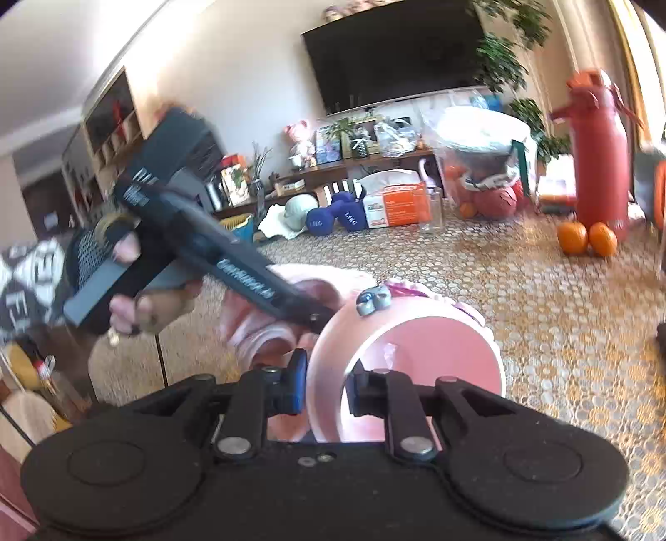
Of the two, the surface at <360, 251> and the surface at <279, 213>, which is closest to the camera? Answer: The surface at <360, 251>, by the look of it.
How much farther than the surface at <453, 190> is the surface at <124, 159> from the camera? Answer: It's 255.6 cm deeper.
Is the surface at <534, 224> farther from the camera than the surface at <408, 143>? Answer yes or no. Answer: no
